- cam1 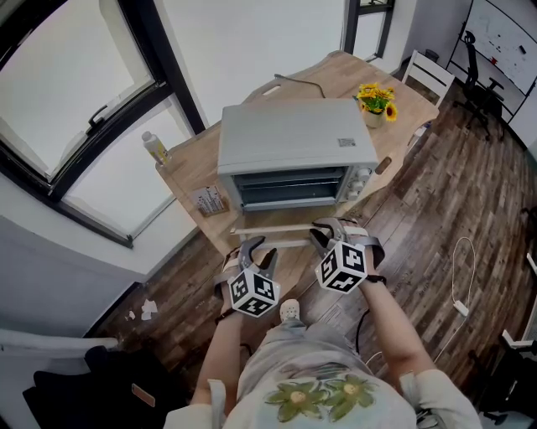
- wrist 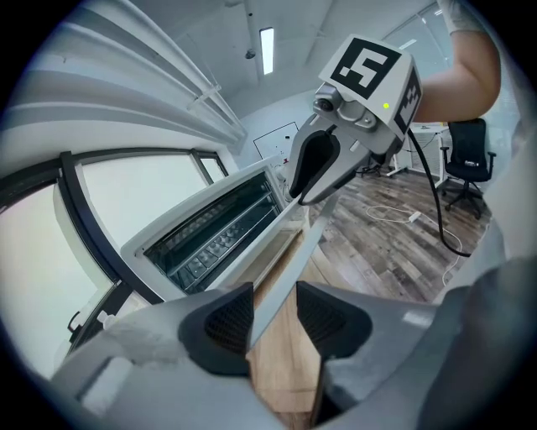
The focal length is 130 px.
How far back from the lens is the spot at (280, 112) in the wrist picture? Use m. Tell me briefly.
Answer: I'd estimate 2.50 m.
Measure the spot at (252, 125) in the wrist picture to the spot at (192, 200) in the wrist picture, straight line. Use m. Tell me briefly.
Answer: 3.31 m
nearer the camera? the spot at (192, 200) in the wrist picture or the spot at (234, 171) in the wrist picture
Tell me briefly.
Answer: The spot at (192, 200) in the wrist picture, I think.
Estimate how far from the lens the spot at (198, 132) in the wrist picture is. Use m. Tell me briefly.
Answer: I'd estimate 1.42 m.
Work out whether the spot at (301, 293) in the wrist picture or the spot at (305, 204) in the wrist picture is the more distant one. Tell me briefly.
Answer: I think the spot at (305, 204) in the wrist picture.
